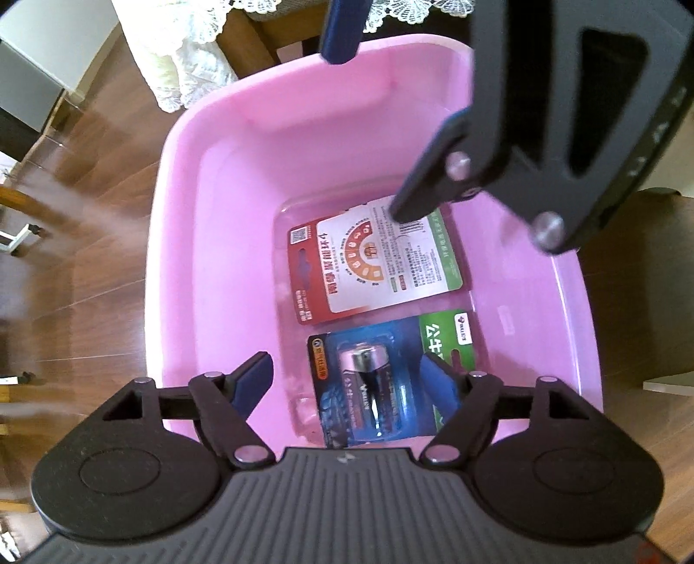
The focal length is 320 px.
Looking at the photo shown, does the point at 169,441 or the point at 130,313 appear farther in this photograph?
the point at 130,313

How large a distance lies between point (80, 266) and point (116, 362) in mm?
473

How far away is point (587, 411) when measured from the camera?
6.3 centimetres

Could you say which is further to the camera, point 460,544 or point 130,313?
point 130,313

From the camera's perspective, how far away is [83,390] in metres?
0.881

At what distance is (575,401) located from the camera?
69 mm

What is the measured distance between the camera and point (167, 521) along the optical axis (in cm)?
3.5

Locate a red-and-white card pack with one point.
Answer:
(372, 264)

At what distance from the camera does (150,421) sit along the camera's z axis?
2.51 inches

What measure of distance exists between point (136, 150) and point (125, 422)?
52.67 inches

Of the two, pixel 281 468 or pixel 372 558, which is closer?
pixel 372 558

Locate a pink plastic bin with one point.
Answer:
[208,242]

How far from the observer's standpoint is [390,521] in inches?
1.63

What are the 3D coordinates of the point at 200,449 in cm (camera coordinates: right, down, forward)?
(-3.2, 3.6, 5.8)

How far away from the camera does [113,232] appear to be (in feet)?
3.105

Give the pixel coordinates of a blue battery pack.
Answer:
(372, 382)

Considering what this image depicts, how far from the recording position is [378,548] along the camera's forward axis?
0.036m

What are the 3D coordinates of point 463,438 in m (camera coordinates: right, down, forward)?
(0.026, 0.035, 0.064)

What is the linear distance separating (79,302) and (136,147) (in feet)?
2.139
